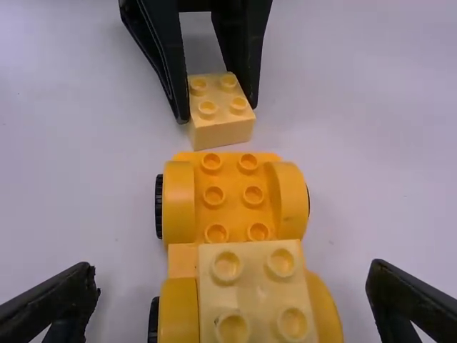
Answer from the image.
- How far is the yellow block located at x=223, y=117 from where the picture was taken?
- I'd say 13.9 cm.
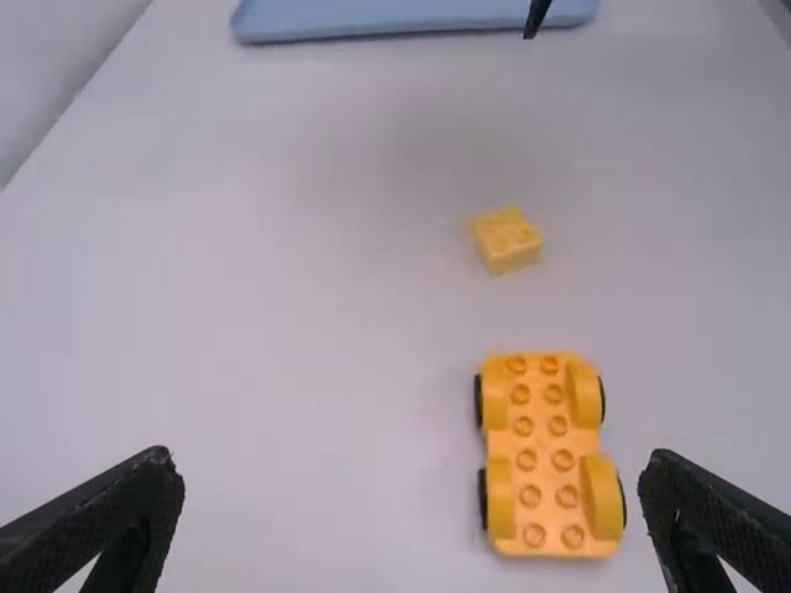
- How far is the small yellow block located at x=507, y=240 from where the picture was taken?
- I'd say 29.4 cm.
